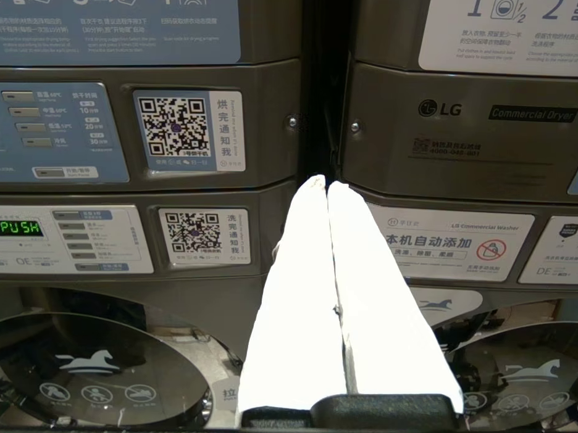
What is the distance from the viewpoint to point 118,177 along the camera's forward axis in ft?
1.407

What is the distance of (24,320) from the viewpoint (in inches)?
24.27

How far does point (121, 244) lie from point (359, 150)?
0.296 metres

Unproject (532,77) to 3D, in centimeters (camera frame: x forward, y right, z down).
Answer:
(35.8, 21.4, -12.2)

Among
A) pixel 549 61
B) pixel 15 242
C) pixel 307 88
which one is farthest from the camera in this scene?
pixel 15 242

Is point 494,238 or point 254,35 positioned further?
point 494,238

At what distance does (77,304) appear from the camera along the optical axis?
57.8 centimetres

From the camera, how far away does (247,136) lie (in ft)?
1.344

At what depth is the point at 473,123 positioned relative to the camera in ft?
1.263

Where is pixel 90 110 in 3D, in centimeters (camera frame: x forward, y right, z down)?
(38.2, -18.5, -10.0)

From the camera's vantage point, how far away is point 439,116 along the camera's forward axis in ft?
1.256

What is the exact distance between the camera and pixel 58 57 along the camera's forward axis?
353 millimetres

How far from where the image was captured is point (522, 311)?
0.576 m

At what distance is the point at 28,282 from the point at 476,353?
26.11 inches

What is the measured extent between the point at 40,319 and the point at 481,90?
0.661 metres

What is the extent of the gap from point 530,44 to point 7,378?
0.908 metres

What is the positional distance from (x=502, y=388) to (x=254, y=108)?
0.648 metres

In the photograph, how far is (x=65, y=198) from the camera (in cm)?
44.4

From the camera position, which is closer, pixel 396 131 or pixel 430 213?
pixel 396 131

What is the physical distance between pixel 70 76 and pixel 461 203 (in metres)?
0.405

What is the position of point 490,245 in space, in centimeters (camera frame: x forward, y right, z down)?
(47.9, 23.7, 3.4)

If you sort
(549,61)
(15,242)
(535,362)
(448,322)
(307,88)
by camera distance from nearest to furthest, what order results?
1. (549,61)
2. (307,88)
3. (15,242)
4. (448,322)
5. (535,362)

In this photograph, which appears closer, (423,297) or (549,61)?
(549,61)
